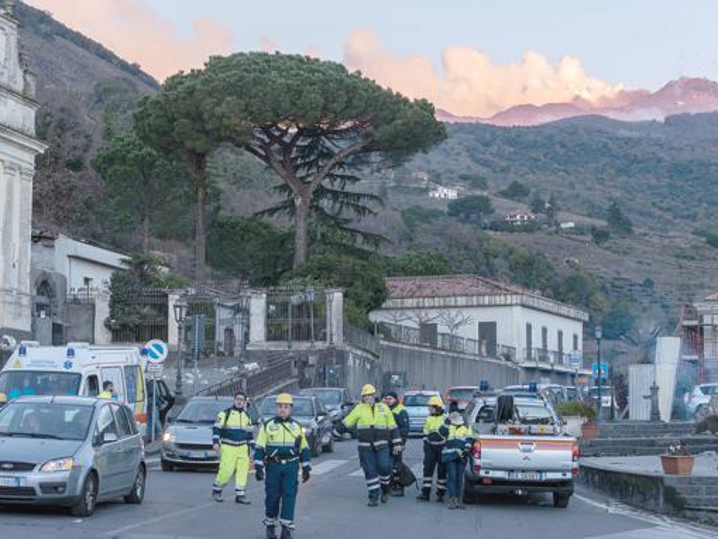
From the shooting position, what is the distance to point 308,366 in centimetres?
5144

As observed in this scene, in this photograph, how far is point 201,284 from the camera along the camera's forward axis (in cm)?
5779

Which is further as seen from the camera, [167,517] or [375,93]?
[375,93]

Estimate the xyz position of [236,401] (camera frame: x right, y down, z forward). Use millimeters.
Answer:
(-1969, 2116, 20360)

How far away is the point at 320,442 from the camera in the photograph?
33269 mm

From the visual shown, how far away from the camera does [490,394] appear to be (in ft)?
88.4

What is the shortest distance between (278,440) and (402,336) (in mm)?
48108

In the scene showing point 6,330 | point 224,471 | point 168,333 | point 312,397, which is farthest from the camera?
point 168,333

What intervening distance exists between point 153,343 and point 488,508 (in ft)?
48.6

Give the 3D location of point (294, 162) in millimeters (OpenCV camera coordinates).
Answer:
(-3254, -5340, 63672)

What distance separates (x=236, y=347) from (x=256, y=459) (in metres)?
37.4

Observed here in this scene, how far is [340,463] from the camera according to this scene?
31106 millimetres

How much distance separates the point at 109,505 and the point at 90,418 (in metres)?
2.03

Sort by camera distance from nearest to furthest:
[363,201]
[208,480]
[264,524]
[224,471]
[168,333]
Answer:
[264,524] → [224,471] → [208,480] → [168,333] → [363,201]

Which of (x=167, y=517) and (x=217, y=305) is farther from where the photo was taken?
(x=217, y=305)

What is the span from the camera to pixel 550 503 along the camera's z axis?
23.0 m

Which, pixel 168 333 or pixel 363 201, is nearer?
pixel 168 333

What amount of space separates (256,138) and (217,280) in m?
13.5

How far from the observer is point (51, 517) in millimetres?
16963

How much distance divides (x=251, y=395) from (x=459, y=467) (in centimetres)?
2490

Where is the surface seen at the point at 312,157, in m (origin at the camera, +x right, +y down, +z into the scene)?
(-2.33, -5.61, 63.53)

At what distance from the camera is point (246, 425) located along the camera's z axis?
64.9 ft

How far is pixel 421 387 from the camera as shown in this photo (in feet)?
208
